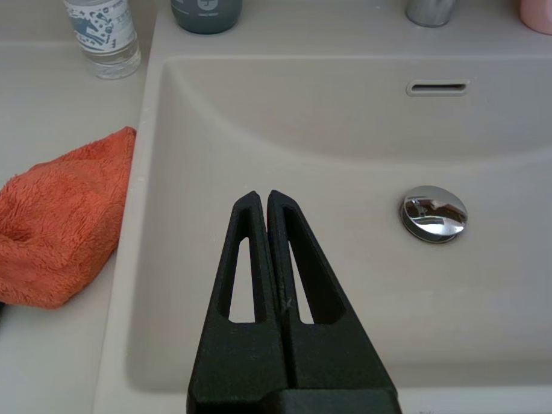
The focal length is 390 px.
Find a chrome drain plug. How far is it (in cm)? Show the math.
Position in the image: (433, 213)
Endpoints: (402, 202), (464, 228)
Size in the image = sqrt((464 - 402)^2 + (228 - 202)^2) = 67 px
Real size: about 6.7 cm
Distance from the camera = focal length * real size / size in the image = 390 * 6.7 / 67 = 39.0 cm
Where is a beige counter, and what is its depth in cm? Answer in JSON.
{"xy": [12, 108], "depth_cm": 49.9}
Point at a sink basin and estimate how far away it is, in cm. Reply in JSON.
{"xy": [325, 138], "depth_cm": 48.3}
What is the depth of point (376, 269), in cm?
38.3
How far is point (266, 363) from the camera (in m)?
0.077
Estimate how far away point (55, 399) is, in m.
0.305
